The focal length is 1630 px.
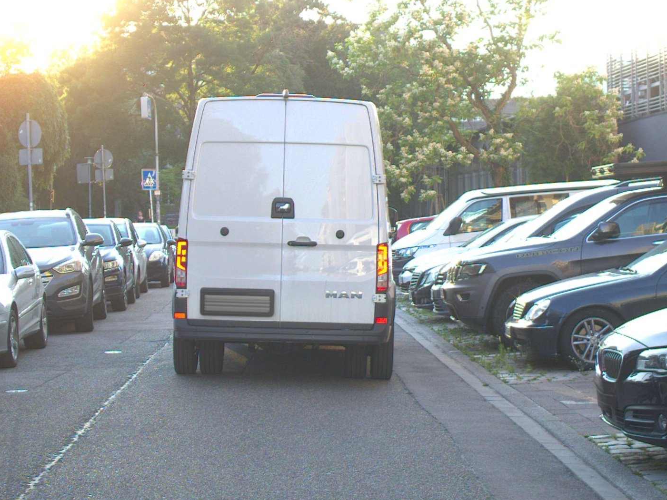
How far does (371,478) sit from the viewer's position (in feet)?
31.0

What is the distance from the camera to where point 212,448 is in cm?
1059

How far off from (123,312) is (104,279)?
161 inches

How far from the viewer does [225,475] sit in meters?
9.51

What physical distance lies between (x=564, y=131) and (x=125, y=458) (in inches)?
2547

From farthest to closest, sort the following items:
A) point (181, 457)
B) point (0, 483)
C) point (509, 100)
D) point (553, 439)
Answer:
1. point (509, 100)
2. point (553, 439)
3. point (181, 457)
4. point (0, 483)

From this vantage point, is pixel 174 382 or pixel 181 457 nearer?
pixel 181 457

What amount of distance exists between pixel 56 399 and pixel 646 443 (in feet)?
19.1

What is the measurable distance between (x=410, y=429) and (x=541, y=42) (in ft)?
162

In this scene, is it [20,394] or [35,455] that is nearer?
[35,455]

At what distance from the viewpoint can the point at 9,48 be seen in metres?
64.9

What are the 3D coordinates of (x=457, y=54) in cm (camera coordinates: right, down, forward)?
(472, -742, 6236)

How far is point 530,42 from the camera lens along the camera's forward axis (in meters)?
61.4

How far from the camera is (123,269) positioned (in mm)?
26415

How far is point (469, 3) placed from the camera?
64554mm

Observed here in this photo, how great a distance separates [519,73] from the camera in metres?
60.6

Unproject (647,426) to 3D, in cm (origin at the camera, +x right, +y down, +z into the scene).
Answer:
(180, 100, 941)

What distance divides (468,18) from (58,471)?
52108mm

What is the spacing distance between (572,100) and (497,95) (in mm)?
9100

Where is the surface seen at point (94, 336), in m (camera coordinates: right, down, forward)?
(-3.04, 1.10, 20.69)

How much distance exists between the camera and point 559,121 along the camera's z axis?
73.5 m

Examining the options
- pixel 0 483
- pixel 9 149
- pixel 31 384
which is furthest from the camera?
pixel 9 149

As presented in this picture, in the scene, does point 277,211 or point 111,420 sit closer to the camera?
point 111,420
